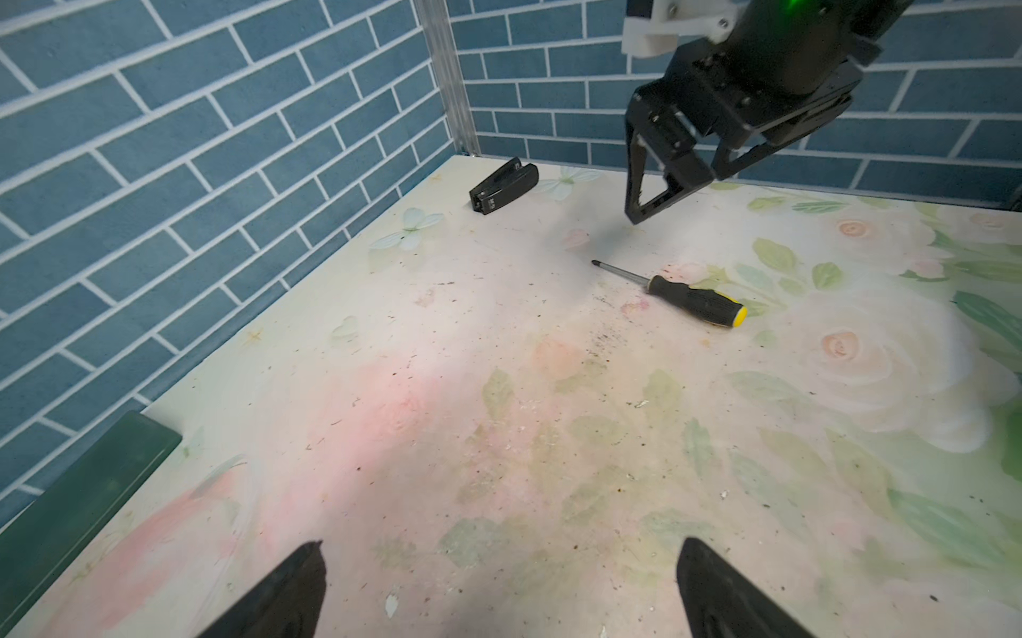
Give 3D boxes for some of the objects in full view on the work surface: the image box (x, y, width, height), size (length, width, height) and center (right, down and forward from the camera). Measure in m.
black and yellow screwdriver: [592, 259, 156, 68]; [0.128, 0.028, 0.020]; [0.144, -0.019, 0.340] m

